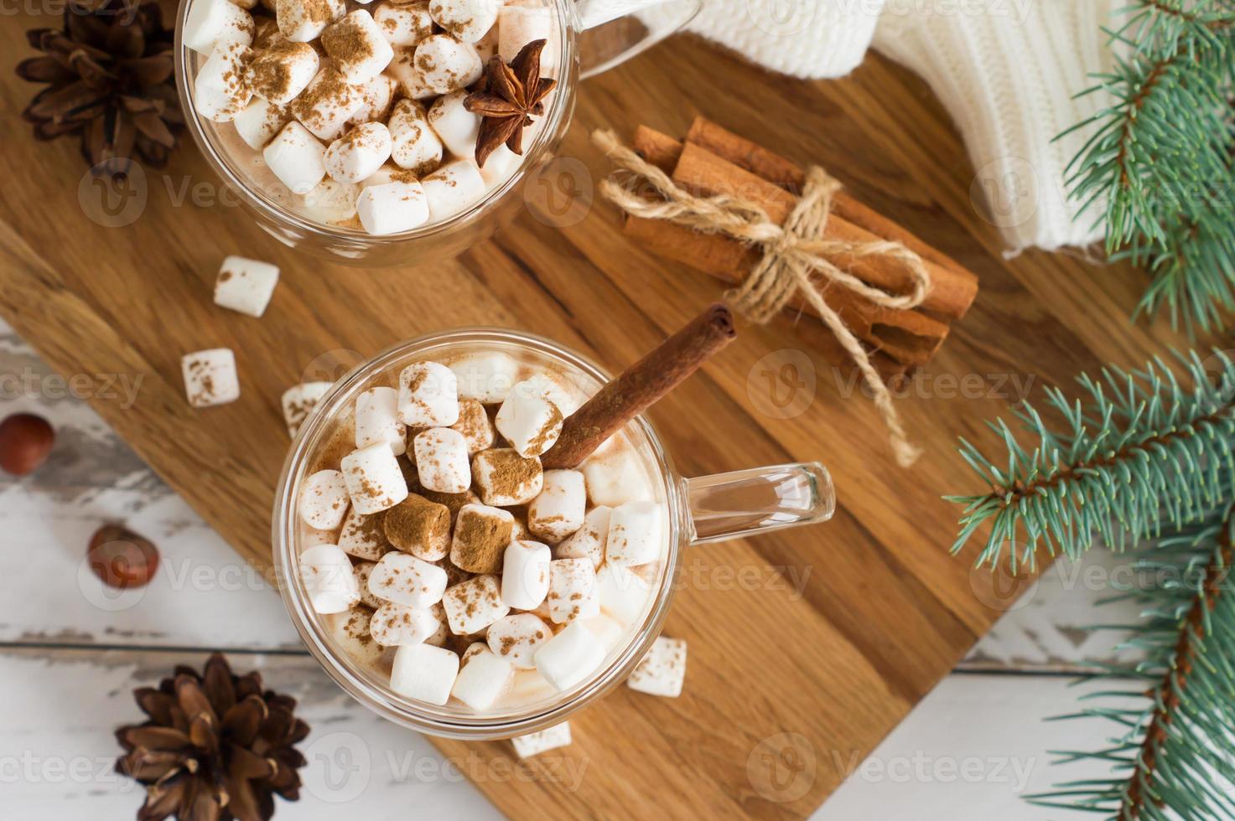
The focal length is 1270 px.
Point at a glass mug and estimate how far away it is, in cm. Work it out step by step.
Location: (678, 531)
Opposite edges: (278, 560), (832, 502)
Size in the image = √((832 − 278)² + (560 − 502)²) = 557 px
Actual size ≈ 12.9 cm
Distance from the camera = focal length × actual size ÷ size in the image = 1270 × 12.9 ÷ 557 = 29.4 cm
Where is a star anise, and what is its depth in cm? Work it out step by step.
Location: (509, 100)
Opposite edges: (479, 164), (537, 39)
Size in the image = √((537 − 479)² + (164 − 39)²) = 138 px
Actual size ≈ 3.0 cm
Distance from the camera = focal length × actual size ÷ size in the image = 1270 × 3.0 ÷ 138 = 27.6 cm
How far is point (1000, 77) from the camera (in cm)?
34.0
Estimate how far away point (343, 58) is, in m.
0.272
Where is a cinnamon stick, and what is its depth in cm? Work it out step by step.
Location: (640, 387)
Opposite edges: (543, 466), (731, 315)
Size in the image = √((731 − 543)² + (466 − 315)²) = 241 px
Actual size ≈ 4.9 cm
Distance from the camera = focal length × actual size ÷ size in the image = 1270 × 4.9 ÷ 241 = 25.8 cm
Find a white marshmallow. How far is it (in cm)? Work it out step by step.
Location: (407, 580)
Opposite edges: (372, 573), (445, 591)
Size in the image = √((445 − 372)² + (591 − 573)²) = 75 px
Actual size ≈ 1.6 cm
Distance from the camera = focal length × actual size ÷ size in the image = 1270 × 1.6 ÷ 75 = 27.1 cm
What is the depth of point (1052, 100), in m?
0.339
